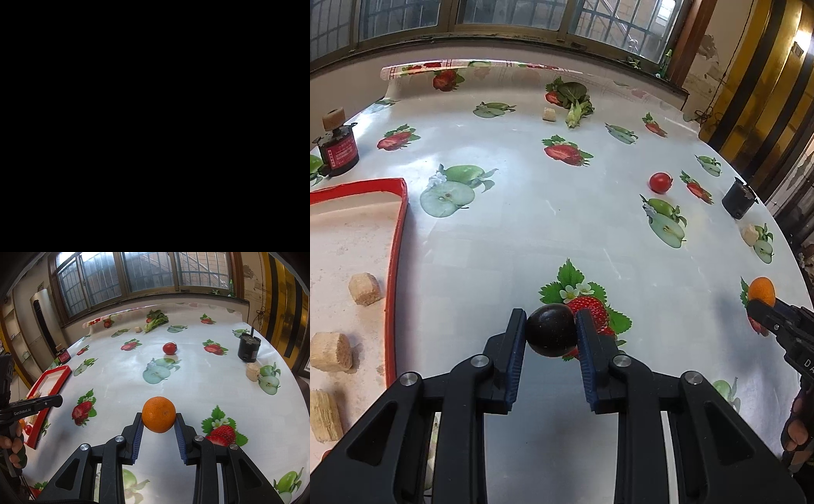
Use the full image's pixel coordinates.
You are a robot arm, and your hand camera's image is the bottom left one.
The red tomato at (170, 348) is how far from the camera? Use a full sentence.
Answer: The distance from the camera to the red tomato at (170, 348) comes out to 28.8 cm.
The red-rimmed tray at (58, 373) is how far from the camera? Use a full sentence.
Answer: The distance from the camera to the red-rimmed tray at (58, 373) comes out to 34.3 cm.
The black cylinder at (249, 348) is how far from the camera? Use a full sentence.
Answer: The distance from the camera to the black cylinder at (249, 348) comes out to 21.7 cm.
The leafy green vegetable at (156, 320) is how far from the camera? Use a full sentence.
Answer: The distance from the camera to the leafy green vegetable at (156, 320) comes out to 47.2 cm.
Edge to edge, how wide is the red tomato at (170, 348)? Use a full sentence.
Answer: The breadth of the red tomato at (170, 348) is about 3.7 cm.
